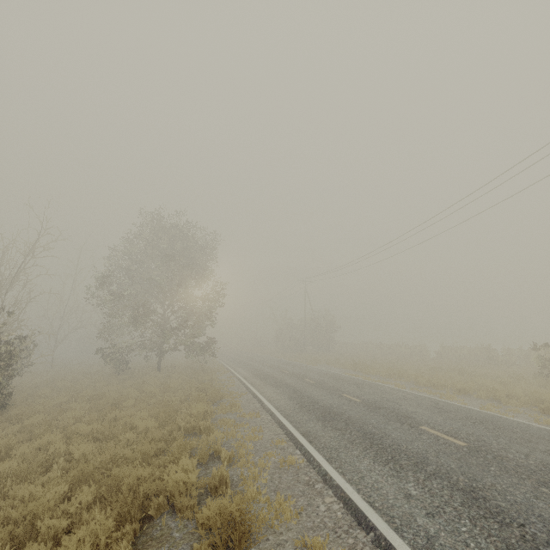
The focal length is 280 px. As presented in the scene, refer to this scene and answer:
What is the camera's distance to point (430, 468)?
589cm

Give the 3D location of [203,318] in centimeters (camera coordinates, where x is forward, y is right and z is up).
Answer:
(2348, -613, -371)

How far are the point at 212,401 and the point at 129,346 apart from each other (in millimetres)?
14990

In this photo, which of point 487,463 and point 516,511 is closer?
point 516,511

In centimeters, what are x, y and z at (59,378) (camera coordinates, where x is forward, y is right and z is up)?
(2111, -1652, -795)

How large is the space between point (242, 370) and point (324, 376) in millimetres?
8065

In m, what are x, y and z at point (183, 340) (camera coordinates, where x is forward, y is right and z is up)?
(22.36, -7.44, -5.35)

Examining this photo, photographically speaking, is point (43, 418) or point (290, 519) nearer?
point (290, 519)

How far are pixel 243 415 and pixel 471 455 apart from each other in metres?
7.47

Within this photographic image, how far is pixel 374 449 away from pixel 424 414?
3790 mm

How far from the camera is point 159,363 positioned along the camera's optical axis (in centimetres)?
2398

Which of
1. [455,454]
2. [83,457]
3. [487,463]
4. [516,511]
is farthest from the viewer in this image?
[83,457]

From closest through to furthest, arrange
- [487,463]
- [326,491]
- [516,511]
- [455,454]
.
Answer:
[516,511]
[326,491]
[487,463]
[455,454]

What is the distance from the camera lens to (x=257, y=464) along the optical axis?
6.92m

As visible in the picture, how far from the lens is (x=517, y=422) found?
28.9 ft

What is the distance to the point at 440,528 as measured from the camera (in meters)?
4.20

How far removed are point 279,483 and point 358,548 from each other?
7.47 ft

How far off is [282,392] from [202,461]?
770 cm

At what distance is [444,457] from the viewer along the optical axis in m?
6.34

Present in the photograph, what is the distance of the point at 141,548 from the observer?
14.4ft

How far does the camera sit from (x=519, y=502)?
464cm

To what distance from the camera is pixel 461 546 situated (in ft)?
12.6

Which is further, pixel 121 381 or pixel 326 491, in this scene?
pixel 121 381
